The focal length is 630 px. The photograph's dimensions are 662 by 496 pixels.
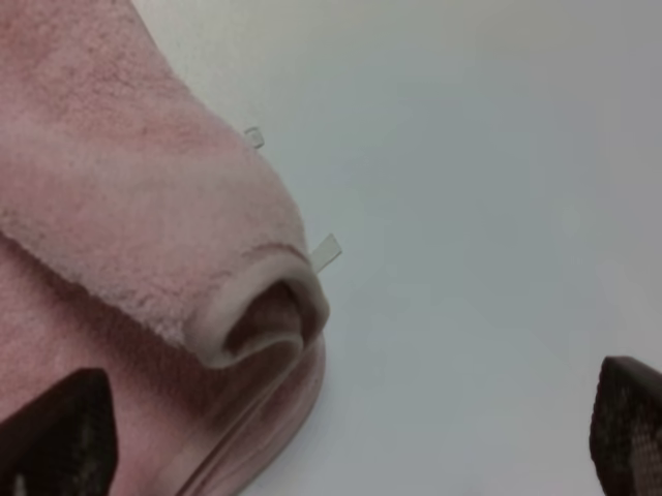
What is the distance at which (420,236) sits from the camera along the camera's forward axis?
0.232m

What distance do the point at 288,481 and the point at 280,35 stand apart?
15.0 centimetres

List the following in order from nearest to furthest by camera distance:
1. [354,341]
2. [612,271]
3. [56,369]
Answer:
[56,369] → [354,341] → [612,271]

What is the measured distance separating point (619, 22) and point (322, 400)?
205 millimetres

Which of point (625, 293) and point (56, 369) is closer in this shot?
point (56, 369)

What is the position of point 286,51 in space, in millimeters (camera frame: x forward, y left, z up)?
(216, 16, 67)

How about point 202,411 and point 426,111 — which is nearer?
point 202,411

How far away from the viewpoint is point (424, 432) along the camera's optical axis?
0.750 ft

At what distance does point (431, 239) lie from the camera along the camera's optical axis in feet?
0.769

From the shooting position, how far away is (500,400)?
24.1 cm

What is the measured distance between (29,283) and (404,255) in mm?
123

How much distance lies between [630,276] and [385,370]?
0.391ft

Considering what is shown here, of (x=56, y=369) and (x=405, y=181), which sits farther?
(x=405, y=181)

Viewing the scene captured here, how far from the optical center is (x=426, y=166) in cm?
23.5

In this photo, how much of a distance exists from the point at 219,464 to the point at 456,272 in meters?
0.109

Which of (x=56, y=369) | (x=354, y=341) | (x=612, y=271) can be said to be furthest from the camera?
(x=612, y=271)

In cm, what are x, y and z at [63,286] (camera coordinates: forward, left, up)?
(18.4, 7.8, -1.1)

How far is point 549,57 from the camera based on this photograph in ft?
0.847

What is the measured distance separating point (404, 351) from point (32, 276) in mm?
125

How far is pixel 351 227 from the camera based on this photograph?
220mm

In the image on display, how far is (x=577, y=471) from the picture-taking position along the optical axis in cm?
25.1

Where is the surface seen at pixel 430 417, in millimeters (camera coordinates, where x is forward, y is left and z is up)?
(230, -36, -62)

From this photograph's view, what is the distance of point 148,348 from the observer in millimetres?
185
